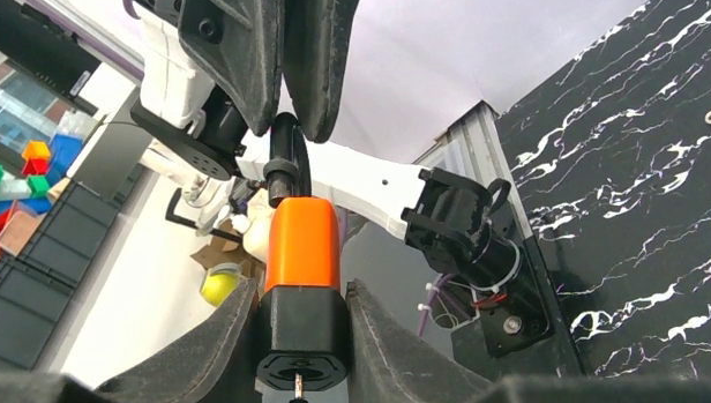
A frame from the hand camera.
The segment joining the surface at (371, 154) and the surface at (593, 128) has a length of 14.2 inches.
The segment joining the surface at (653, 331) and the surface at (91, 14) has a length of 29.3 inches.
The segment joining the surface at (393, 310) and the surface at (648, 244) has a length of 12.5 inches.
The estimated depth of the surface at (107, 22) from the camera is 26.5 inches.
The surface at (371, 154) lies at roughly 33.9 inches from the camera.
